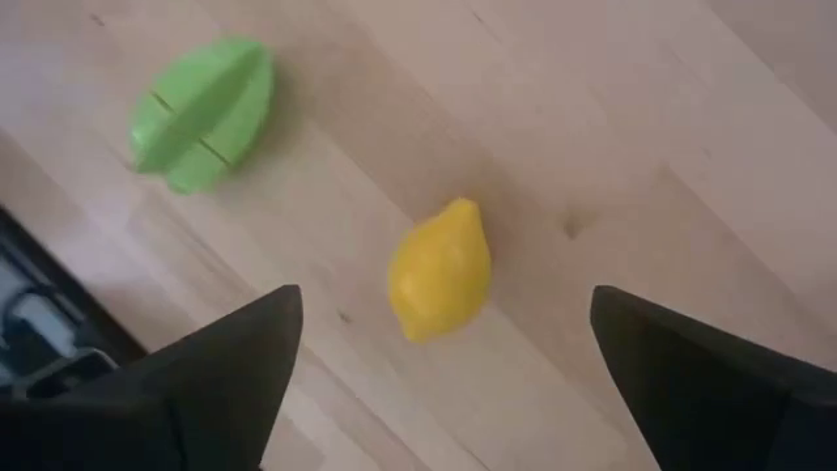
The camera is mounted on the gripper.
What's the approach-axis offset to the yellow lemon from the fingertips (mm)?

55 millimeters.

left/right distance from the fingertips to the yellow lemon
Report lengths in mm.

3 millimeters to the left.

